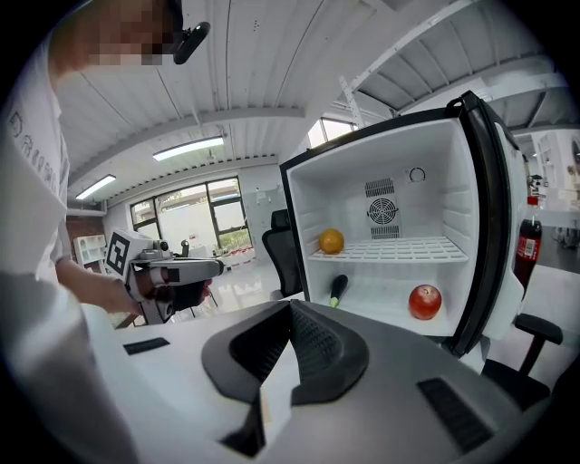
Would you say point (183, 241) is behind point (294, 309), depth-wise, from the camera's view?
yes
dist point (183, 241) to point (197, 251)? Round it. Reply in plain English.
roughly 0.5 metres
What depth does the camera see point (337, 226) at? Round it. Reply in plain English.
0.5 metres.
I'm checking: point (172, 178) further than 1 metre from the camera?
yes
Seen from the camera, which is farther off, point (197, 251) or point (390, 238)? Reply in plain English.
The farther one is point (197, 251).
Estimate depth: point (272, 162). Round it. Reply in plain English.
3.6 metres from the camera.
